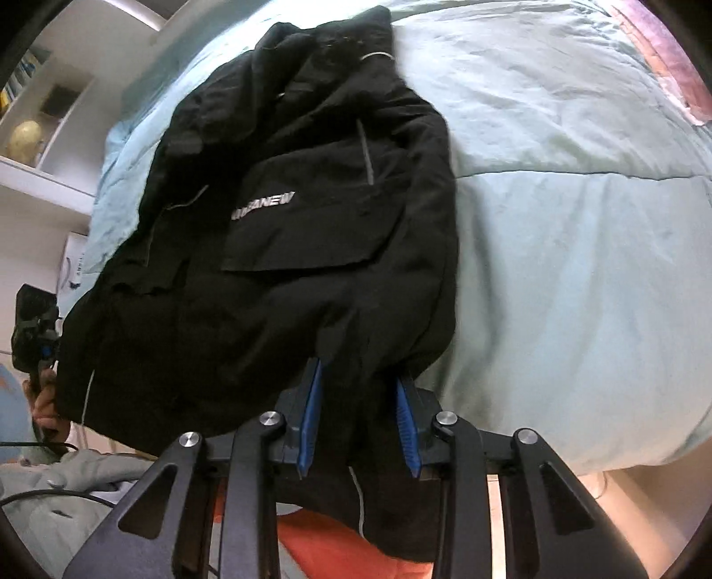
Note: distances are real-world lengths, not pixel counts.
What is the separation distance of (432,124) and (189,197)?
30.1 cm

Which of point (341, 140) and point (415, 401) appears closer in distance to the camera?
point (415, 401)

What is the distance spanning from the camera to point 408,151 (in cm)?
17.6

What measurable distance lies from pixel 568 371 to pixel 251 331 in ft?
0.72

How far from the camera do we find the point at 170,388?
22.8cm

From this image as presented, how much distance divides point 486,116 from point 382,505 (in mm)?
293

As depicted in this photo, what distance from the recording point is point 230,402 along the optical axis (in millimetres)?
202

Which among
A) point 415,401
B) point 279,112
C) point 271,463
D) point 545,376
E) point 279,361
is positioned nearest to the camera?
point 271,463

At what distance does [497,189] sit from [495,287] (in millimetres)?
71

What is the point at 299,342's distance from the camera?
177 mm

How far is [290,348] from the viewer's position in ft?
0.59

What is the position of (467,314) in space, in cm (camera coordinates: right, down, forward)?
(6.9, 1.2, 15.9)

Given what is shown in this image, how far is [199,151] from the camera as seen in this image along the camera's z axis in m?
0.23

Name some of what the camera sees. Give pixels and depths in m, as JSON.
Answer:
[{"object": "pale green bed", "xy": [556, 232], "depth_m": 0.142}, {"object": "black jacket", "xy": [303, 214], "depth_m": 0.206}]

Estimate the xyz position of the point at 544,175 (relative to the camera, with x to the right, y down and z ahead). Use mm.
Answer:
(136, -87, 149)

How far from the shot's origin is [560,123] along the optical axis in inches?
5.69

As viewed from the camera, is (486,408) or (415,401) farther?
(486,408)

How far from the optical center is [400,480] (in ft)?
0.41
